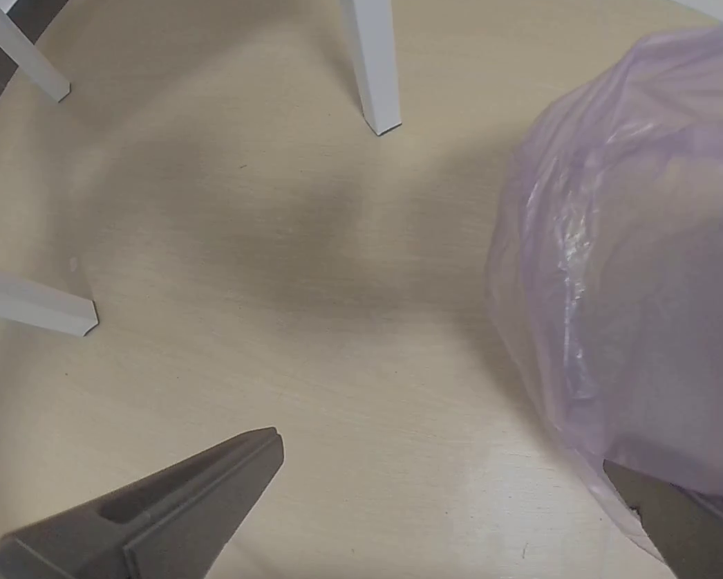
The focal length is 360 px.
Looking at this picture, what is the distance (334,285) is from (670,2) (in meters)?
0.606

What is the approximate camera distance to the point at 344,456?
0.248 m

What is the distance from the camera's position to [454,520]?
225 mm

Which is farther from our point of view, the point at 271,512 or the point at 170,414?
the point at 170,414

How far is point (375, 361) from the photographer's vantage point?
0.259 metres

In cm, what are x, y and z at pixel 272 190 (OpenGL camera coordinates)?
(-7.8, 8.4, -30.6)

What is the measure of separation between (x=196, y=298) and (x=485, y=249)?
9.38 inches

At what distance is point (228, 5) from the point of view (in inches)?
15.48

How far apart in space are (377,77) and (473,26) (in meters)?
0.192

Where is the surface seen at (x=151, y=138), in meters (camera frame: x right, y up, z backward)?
(-0.233, 0.155, -0.350)

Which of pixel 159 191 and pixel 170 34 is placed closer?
pixel 159 191

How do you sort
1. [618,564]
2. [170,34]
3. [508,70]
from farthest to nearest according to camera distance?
[170,34] → [508,70] → [618,564]

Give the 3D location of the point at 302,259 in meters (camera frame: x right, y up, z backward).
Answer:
(-0.047, 0.023, -0.286)

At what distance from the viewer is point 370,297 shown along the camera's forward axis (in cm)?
27.0

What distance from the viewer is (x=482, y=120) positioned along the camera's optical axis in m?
0.289

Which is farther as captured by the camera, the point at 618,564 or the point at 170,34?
the point at 170,34

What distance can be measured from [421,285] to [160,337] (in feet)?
0.731

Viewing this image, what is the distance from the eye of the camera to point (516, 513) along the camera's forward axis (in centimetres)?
21.7

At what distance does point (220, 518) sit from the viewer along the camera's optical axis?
74 millimetres

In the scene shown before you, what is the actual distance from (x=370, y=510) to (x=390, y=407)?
77 mm

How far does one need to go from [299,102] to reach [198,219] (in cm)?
14.4

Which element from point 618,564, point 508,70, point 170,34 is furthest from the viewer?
point 170,34

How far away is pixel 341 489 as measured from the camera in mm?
244
